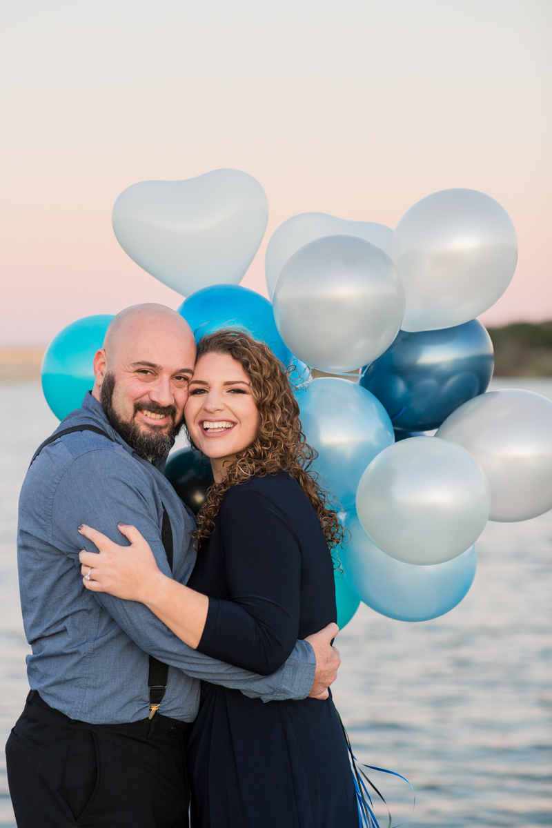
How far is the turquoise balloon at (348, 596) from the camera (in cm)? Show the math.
Edge pixels: (338, 569), (341, 629)
Physical size ≈ 20.1 cm
Size in the image = √((341 - 338)² + (629 - 569)²) = 60 px
Focal length ≈ 810 px
Depth = focal length · physical size / size in the image = 810 · 20.1 / 60 = 271.4 cm
